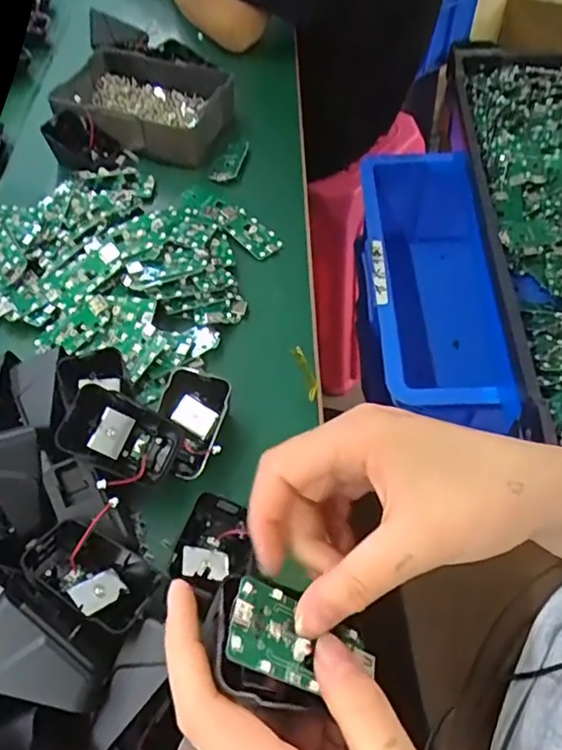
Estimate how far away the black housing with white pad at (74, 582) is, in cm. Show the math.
Opposite edges: (25, 546), (143, 608)
True size ≈ 7.4 cm
Size in pixels = √((143 − 25)² + (608 − 546)²) = 133 px
Focal length ≈ 580 px
Depth = focal length × true size / size in pixels = 580 × 7.4 / 133 = 32.3 cm
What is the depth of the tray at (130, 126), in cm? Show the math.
Opposite edges: (53, 89), (229, 124)
True size ≈ 18.4 cm
Size in pixels = √((229 − 53)² + (124 − 89)²) = 179 px
Depth = focal length × true size / size in pixels = 580 × 18.4 / 179 = 59.6 cm
